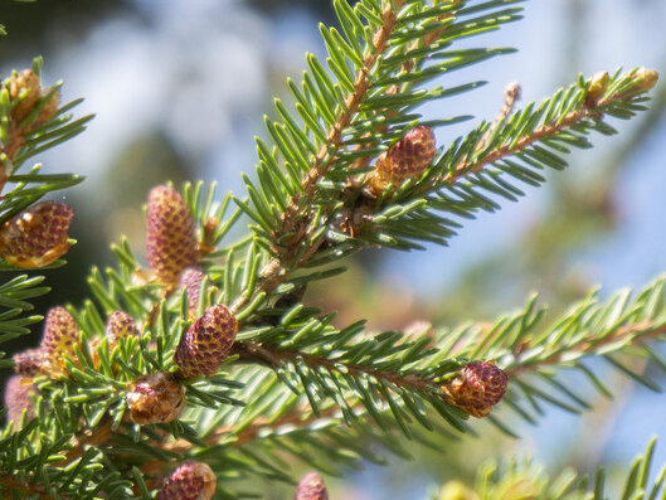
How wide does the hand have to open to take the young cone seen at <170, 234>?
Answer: Around 0.9 centimeters
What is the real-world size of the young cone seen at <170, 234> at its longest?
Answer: Around 1.9 centimeters
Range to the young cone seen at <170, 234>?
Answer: Around 30.0 centimeters
